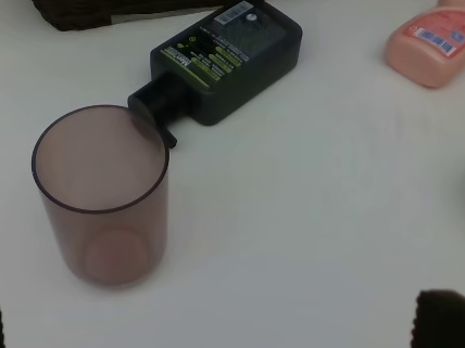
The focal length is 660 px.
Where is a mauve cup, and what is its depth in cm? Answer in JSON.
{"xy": [101, 157], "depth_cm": 37.6}
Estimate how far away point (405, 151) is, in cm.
46.1
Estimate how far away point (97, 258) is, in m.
0.35
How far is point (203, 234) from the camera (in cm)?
41.8
